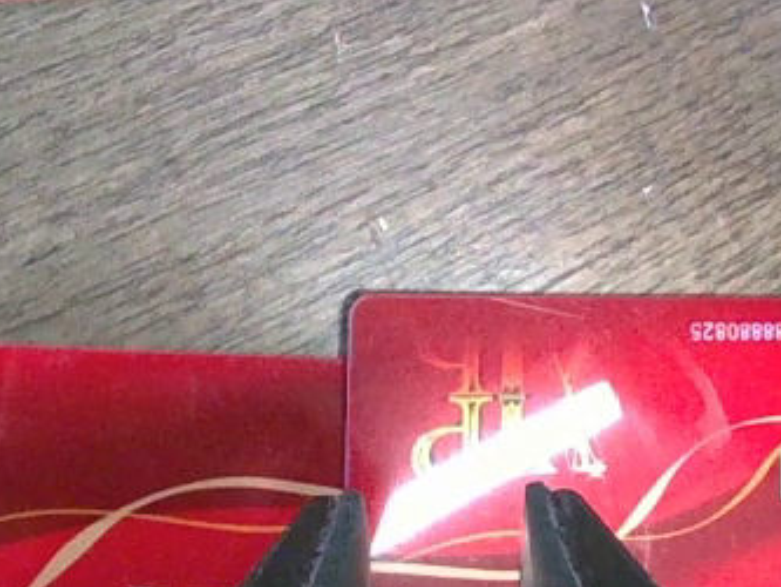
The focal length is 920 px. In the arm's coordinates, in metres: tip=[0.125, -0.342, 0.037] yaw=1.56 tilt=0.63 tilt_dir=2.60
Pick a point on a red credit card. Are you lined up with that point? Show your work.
Red credit card: at (700, 416)
Going straight down, the gripper lands at: (373, 496)
Gap right in the picture ≈ 0.051 m
Gap up in the picture ≈ 0.008 m
Picture right, in the arm's axes = (cos(yaw), sin(yaw)) = (cos(1.56), sin(1.56)) = (0.011, 1.000)
Picture up, in the arm's axes = (-sin(yaw), cos(yaw)) = (-1.000, 0.011)
Move = gap right × picture right + gap up × picture up = 0.051 × (0.011, 1.000) + 0.008 × (-1.000, 0.011) = (-0.007, 0.051) m
Goal = tip + move = (0.125, -0.342) + (-0.007, 0.051) = (0.118, -0.291) m
Length of the move = √((-0.007)² + 0.051²) = 0.051 m
Lined up (within 0.02 m)? 0.051 ≥ 0.02, so no
